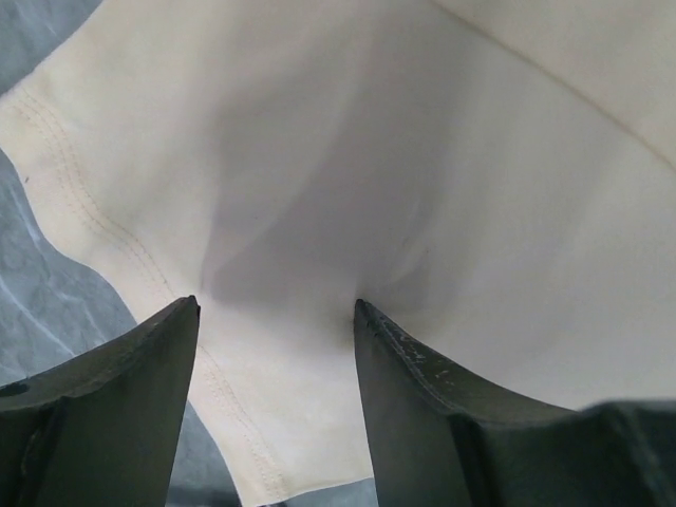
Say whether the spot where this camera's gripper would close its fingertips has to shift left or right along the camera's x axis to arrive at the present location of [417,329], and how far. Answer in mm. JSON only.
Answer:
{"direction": "right", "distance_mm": 45}

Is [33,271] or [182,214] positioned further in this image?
[33,271]

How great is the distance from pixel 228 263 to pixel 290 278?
0.02m

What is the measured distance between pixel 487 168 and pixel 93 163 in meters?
0.12

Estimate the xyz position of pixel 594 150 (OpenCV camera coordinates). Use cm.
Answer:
(6.0, -2.4, 11.4)

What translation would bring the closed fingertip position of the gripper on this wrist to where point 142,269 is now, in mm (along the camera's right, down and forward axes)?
(-49, -13, 7)

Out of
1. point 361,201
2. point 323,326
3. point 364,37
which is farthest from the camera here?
point 323,326

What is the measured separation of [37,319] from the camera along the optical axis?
0.593 feet

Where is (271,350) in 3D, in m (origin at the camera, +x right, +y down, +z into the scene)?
(-0.024, 0.035, 0.163)

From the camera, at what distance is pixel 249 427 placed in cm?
18.8

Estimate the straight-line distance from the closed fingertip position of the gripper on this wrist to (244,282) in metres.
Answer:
0.01

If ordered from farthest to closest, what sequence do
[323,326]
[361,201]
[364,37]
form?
[323,326] > [361,201] > [364,37]

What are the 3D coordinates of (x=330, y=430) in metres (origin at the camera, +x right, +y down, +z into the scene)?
(-0.003, 0.070, 0.181)

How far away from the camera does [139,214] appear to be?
0.14 meters

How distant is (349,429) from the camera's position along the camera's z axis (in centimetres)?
17.9

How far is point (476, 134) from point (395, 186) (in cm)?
2.4

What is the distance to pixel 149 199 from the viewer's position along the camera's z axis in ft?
0.46

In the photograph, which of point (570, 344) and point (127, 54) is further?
point (570, 344)

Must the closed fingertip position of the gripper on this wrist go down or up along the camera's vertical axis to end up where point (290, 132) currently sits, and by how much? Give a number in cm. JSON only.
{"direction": "up", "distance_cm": 5.1}

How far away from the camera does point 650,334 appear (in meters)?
0.14

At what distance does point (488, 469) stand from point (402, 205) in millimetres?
84

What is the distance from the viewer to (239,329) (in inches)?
6.35

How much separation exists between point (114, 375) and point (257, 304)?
7.6 cm

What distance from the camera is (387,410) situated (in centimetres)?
9.7

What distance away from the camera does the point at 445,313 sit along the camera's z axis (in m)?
0.14

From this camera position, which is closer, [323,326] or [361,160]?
[361,160]

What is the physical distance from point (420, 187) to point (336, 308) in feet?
0.16
